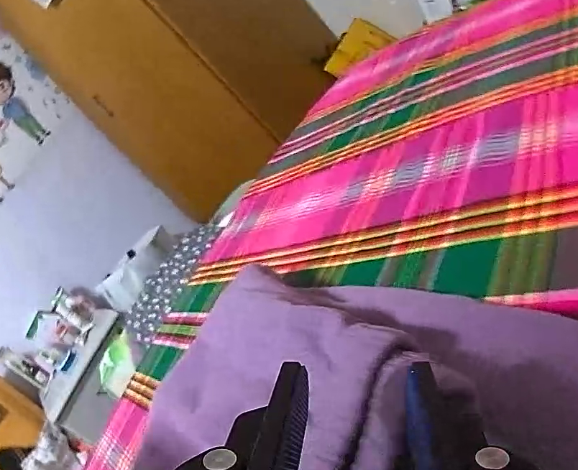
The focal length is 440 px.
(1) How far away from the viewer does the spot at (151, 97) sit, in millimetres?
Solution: 1316 millimetres
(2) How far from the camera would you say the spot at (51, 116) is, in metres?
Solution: 1.667 metres
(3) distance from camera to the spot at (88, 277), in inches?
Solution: 66.3 inches
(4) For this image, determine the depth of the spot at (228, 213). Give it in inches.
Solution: 41.4 inches
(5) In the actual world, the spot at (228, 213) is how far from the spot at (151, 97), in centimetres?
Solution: 55.3 centimetres
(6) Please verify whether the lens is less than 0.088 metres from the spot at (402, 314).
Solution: no
